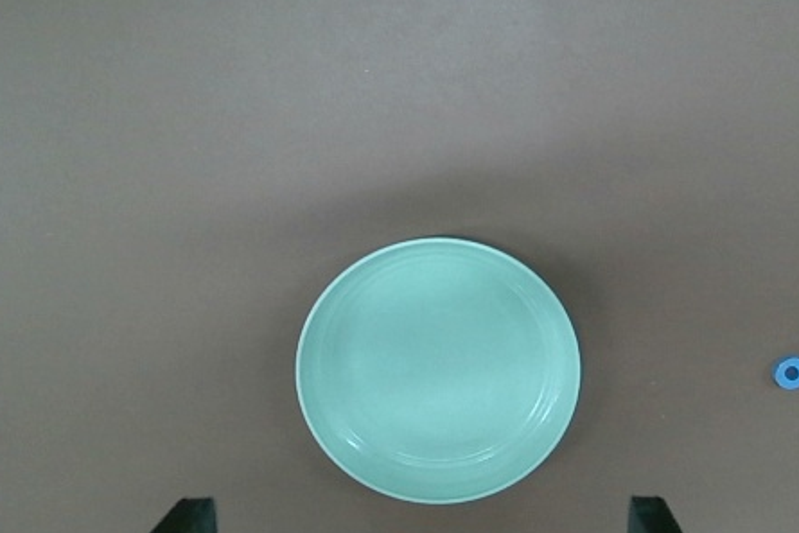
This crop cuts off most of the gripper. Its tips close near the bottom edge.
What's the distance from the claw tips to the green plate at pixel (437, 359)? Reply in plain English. Around 34.4 cm to the green plate.
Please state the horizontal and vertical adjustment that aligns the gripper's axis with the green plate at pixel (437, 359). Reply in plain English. Shift 1.3 cm to the left and 4.8 cm down.
